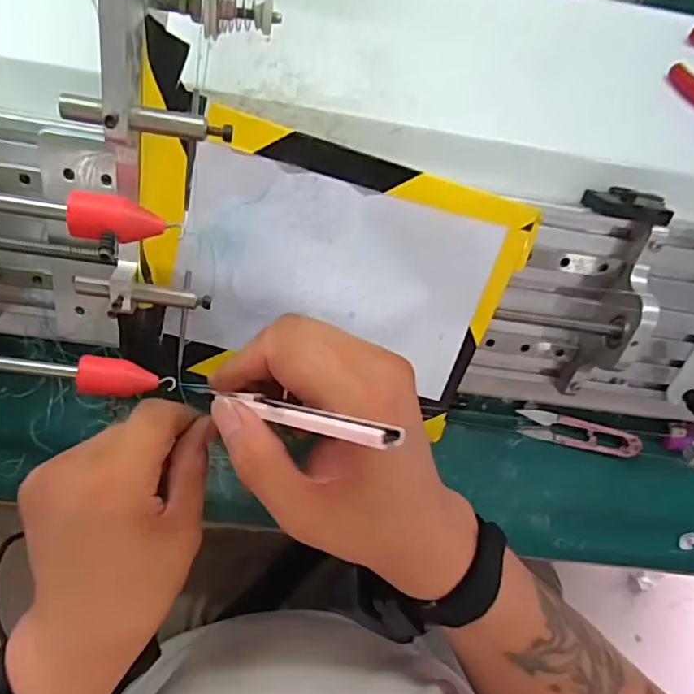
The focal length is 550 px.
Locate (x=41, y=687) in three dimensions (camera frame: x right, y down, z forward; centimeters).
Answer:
(-15.5, 17.3, 23.9)

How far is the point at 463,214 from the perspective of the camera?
0.33 m

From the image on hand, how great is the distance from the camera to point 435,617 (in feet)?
0.94

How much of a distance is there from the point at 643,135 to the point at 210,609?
0.49m

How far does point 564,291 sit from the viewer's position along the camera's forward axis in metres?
0.39

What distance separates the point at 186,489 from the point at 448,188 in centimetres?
21.5

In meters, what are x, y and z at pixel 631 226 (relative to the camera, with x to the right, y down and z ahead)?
(0.171, -0.069, 0.379)

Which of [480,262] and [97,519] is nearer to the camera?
[97,519]

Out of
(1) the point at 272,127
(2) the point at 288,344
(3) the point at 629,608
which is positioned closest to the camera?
(2) the point at 288,344

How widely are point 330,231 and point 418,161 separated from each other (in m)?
0.08

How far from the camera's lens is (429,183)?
1.056ft

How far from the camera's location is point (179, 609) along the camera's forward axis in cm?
46.6

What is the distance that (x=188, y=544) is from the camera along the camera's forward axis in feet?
0.91

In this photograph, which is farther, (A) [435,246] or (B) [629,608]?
(B) [629,608]

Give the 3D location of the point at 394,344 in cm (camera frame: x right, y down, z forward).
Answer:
(2.6, 0.1, 34.4)

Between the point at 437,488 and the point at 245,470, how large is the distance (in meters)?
0.11

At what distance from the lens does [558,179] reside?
38.1cm

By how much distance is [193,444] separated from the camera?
0.29 m

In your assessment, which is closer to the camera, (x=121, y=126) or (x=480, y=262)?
(x=121, y=126)

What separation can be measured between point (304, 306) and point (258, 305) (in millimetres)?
27

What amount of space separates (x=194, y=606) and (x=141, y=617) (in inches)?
9.31

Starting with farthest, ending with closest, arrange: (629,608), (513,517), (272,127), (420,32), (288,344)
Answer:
(629,608)
(513,517)
(420,32)
(272,127)
(288,344)

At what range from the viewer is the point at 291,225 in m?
0.32
